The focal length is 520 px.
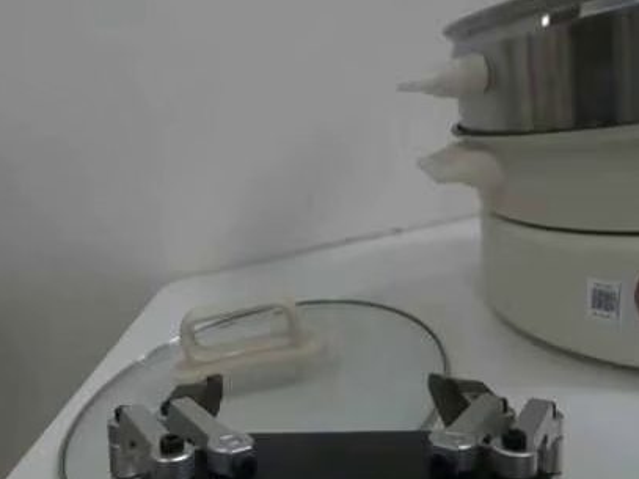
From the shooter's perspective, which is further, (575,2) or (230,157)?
(230,157)

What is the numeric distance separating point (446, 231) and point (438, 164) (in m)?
0.31

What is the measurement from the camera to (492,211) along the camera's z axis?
0.36 metres

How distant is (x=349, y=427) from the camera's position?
310mm

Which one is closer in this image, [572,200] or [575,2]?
[575,2]

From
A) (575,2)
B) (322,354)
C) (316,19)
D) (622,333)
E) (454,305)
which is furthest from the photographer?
(316,19)

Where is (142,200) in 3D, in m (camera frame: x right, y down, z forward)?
(-0.237, -0.052, 0.684)

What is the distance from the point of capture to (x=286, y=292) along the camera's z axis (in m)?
0.57

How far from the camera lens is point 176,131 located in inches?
26.04

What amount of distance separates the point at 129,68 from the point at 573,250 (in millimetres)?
554

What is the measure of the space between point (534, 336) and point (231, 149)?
17.36 inches

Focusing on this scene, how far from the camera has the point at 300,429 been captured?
1.040ft

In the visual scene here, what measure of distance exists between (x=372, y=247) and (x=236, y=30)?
0.31 meters

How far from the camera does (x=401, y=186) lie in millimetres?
687

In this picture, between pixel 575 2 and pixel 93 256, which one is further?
pixel 93 256

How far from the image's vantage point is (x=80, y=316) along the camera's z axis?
2.381 ft

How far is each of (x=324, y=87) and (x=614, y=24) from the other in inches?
17.08

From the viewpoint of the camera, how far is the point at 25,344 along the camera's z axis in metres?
0.74

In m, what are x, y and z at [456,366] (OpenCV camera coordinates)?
(0.093, 0.087, 0.354)

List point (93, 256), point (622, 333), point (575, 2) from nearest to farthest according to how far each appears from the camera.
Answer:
point (575, 2), point (622, 333), point (93, 256)

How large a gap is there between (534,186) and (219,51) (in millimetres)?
456

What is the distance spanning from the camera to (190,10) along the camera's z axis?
0.62m

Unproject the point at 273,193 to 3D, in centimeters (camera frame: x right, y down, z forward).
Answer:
(-6.1, -5.9, 68.7)
